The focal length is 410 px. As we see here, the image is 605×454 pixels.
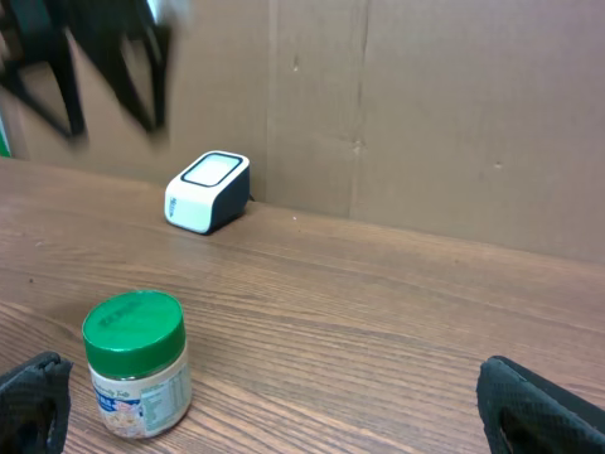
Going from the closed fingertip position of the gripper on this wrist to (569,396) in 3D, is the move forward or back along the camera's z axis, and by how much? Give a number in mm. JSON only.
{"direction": "back", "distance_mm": 21}

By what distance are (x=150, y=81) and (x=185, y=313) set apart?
0.787 feet

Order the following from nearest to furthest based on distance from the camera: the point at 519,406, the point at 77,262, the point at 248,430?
the point at 519,406 → the point at 248,430 → the point at 77,262

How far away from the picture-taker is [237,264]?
51.0cm

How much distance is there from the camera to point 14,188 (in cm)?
72.1

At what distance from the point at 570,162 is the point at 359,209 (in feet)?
0.92

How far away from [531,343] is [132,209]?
22.53 inches

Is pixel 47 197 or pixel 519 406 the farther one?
pixel 47 197

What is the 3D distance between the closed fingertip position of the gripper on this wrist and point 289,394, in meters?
0.25

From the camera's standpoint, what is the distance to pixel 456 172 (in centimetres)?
57.3

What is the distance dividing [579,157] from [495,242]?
0.485ft

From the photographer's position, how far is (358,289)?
47.1 centimetres

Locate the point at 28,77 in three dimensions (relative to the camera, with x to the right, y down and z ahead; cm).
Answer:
(-19.6, -10.7, 28.0)

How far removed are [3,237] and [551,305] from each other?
2.290 feet

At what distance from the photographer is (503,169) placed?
1.803 ft

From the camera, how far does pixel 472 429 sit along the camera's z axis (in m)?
0.31

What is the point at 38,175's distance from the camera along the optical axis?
786 mm

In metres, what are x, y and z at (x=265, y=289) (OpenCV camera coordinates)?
(-0.043, 0.071, 0.462)

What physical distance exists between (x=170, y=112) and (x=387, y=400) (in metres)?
0.60

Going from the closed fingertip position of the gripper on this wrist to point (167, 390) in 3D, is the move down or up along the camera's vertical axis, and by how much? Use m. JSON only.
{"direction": "down", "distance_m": 0.075}

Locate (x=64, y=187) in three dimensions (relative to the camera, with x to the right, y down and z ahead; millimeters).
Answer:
(-443, -74, 738)

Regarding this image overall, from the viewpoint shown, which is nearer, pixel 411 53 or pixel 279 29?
pixel 411 53

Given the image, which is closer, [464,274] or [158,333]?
[158,333]

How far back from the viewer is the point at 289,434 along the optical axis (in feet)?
0.96

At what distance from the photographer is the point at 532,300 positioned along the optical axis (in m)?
0.46

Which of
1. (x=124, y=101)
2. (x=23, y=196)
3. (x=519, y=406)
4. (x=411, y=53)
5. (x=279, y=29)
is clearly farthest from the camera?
(x=23, y=196)

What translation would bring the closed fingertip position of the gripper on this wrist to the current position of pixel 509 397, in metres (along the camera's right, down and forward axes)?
(0.047, 0.000, -0.010)
